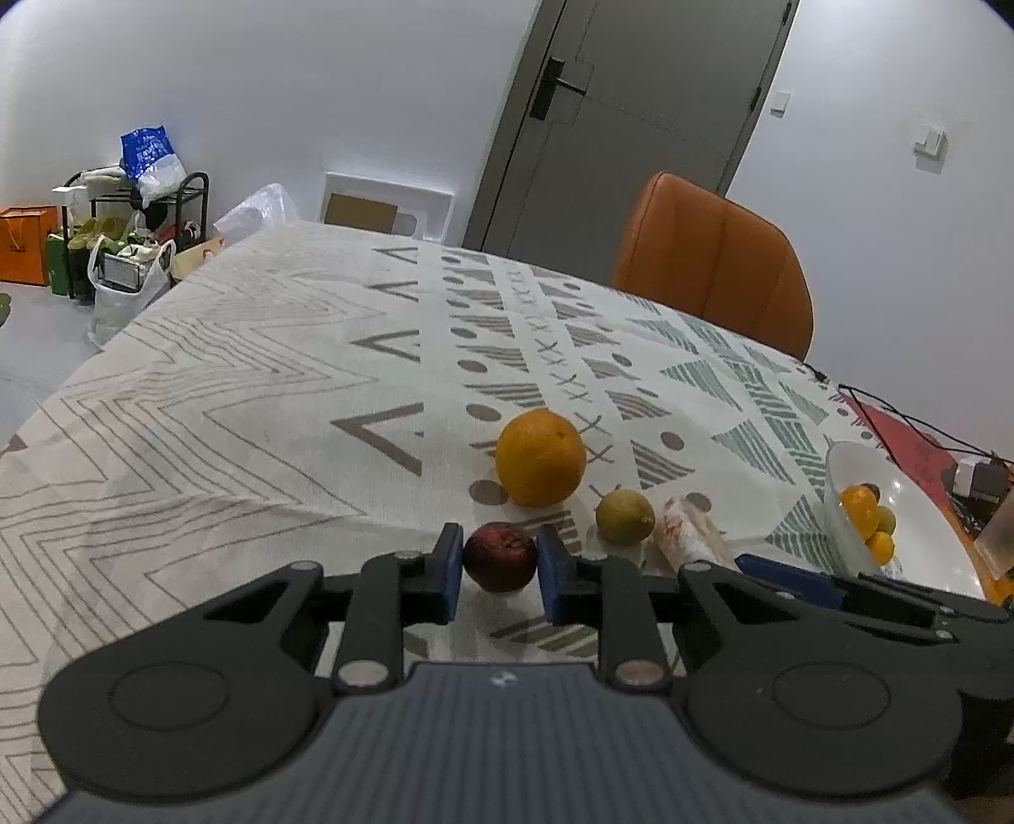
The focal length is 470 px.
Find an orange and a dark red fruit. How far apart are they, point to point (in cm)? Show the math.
Orange: at (540, 450), depth ~ 19.2 cm
Dark red fruit: at (498, 559), depth ~ 12.7 cm
Offset across the image ~ 3.1 cm
Depth offset = 19.2 - 12.7 = 6.5 cm
Straight-line distance = sqrt(offset across the image**2 + depth offset**2) = sqrt(3.1**2 + 6.5**2) = 7.2 cm
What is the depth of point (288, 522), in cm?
16.0
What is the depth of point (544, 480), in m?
0.19
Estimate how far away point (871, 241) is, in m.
0.86
